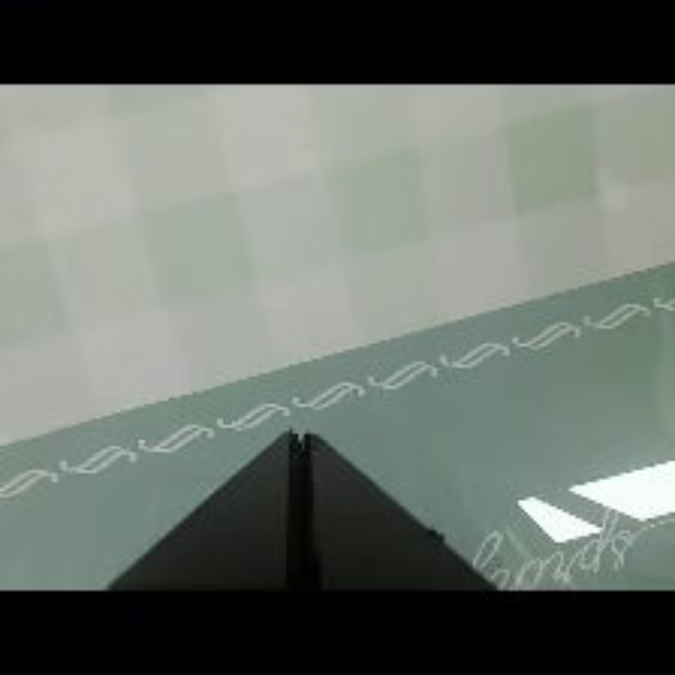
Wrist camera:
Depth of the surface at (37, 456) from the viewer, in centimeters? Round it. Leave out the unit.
31

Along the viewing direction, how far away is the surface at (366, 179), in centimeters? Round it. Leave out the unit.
30

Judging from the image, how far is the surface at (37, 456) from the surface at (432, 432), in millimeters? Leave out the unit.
176

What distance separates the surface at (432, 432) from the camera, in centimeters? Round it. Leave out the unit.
34

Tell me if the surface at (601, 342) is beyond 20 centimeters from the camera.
Yep.

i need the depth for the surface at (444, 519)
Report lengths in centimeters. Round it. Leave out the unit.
35

